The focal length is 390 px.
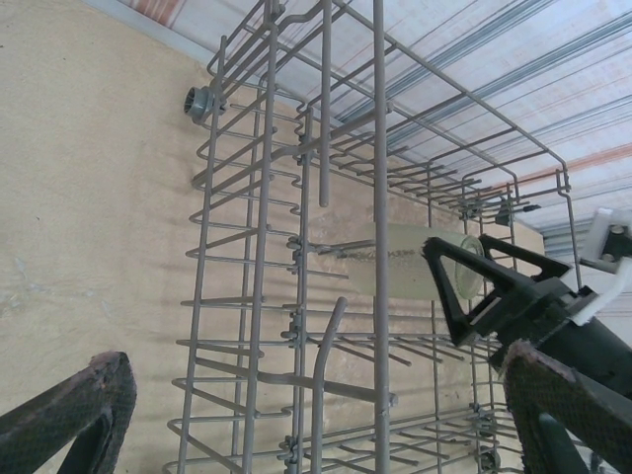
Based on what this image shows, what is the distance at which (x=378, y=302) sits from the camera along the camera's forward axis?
14.8cm

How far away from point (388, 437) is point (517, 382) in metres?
0.065

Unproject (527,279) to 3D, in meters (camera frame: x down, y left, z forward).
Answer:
(0.030, -0.143, 0.253)

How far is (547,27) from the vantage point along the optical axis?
37.3 centimetres

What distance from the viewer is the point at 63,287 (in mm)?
285

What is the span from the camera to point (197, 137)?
37.7 centimetres

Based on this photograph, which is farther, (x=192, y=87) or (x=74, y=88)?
(x=192, y=87)

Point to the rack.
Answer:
[257, 247]

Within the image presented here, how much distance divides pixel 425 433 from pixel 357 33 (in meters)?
0.489

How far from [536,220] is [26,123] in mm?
897

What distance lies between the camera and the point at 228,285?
14.49 inches

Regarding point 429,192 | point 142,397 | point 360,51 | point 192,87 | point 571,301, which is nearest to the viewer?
point 571,301

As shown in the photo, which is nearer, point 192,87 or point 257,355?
point 257,355

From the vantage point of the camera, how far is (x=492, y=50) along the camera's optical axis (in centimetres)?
40.6

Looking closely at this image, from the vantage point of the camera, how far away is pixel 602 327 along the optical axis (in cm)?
24.7

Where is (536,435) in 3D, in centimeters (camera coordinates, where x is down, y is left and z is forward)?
(4.4, -4.9, 8.4)

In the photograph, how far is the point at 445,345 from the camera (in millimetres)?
558

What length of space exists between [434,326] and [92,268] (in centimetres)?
43.7
